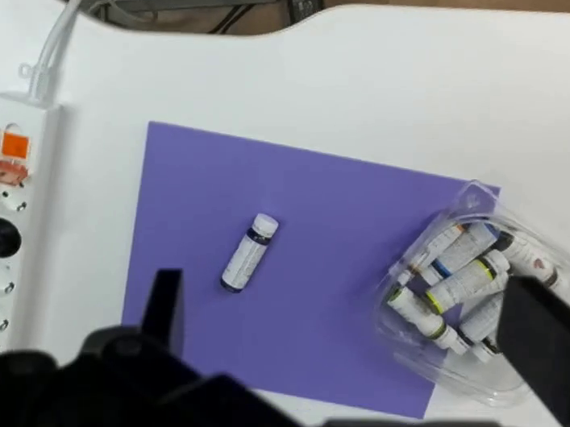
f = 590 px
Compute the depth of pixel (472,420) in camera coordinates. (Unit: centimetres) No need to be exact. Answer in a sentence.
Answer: From the lens, pixel (472,420) is about 64cm away.
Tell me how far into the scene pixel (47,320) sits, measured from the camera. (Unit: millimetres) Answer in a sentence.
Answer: The camera is separated from pixel (47,320) by 586mm.
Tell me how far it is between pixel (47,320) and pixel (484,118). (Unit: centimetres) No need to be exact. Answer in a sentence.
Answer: Pixel (47,320) and pixel (484,118) are 46cm apart.
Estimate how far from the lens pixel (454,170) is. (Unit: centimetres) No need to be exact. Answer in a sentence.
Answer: Seen from the camera, pixel (454,170) lies at a depth of 56cm.
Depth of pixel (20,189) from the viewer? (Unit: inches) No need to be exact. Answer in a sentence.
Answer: The estimated depth of pixel (20,189) from the camera is 20in.
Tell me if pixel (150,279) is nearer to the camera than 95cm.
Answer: yes
